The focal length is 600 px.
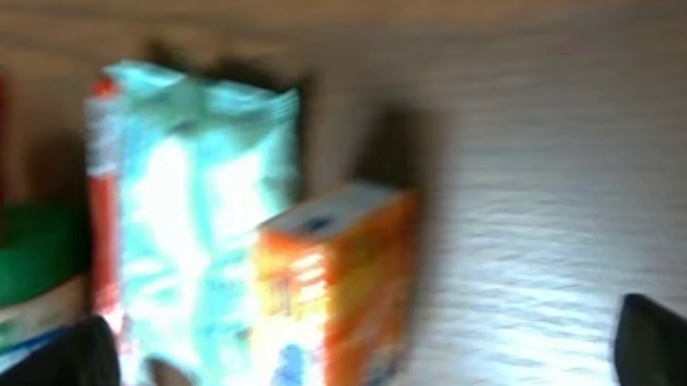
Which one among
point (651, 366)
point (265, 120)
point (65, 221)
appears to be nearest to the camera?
point (651, 366)

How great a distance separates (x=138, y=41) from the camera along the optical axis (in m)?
0.236

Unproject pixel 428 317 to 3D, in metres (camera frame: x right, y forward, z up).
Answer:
(0.029, 0.205, -0.041)

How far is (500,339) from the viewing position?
0.193 m

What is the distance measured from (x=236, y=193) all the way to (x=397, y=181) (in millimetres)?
55

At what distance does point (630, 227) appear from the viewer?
16.2 cm

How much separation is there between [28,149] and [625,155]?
0.271 meters

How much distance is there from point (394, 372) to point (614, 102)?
0.115 metres

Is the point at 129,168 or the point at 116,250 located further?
the point at 116,250

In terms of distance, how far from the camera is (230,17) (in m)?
0.209

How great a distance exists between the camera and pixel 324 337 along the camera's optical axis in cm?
16.5

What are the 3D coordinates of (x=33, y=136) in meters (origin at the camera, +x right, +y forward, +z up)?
(-0.151, 0.290, 0.028)

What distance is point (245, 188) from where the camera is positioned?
0.201 meters

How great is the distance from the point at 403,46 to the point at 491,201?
2.12 inches

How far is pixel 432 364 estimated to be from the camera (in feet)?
0.688

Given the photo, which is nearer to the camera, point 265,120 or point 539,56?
point 539,56

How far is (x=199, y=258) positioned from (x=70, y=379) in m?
0.138

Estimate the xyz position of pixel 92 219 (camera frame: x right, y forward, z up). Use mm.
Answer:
(-117, 282, -12)

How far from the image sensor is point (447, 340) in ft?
0.668

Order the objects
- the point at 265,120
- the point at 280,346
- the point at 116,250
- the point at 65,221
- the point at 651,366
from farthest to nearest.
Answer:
the point at 65,221 > the point at 116,250 > the point at 265,120 > the point at 280,346 > the point at 651,366

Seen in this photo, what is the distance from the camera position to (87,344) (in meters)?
0.090

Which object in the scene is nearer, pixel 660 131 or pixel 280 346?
pixel 660 131
